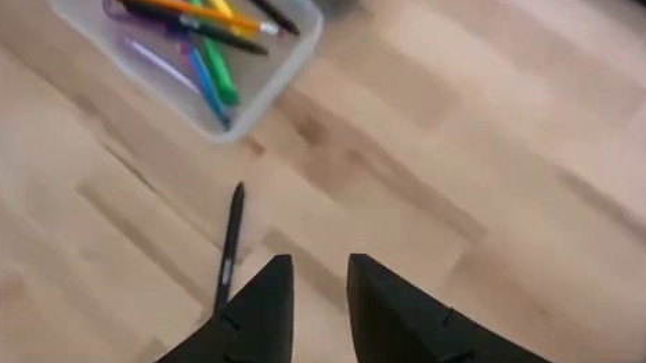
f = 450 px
If this photo were rotated 90 degrees counterclockwise, would the black pen @ (140, 9) be above or below the dark pen @ (291, 24)? Below.
Claim one: the dark pen @ (291, 24) sits left of the black pen @ (140, 9). Claim two: the dark pen @ (291, 24) sits right of the black pen @ (140, 9). Which claim is false, the second claim or the first claim? The first claim.
